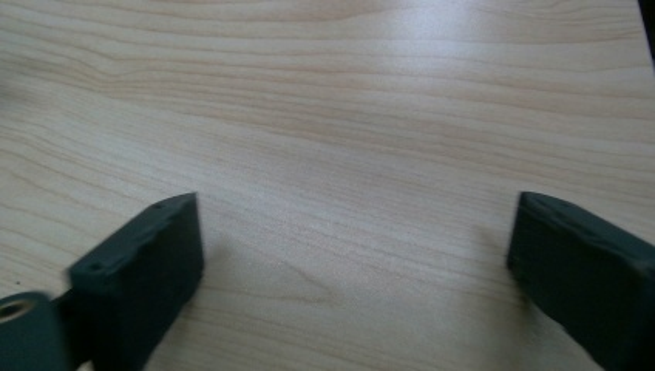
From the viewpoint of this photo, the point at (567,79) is 131 millimetres away.
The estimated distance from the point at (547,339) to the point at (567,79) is 100 millimetres.
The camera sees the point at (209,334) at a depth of 91 millimetres.
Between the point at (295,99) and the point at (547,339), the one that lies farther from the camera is the point at (295,99).
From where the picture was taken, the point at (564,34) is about 143 millimetres away.
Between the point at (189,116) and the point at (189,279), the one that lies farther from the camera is the point at (189,116).
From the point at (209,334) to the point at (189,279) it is 21 millimetres.
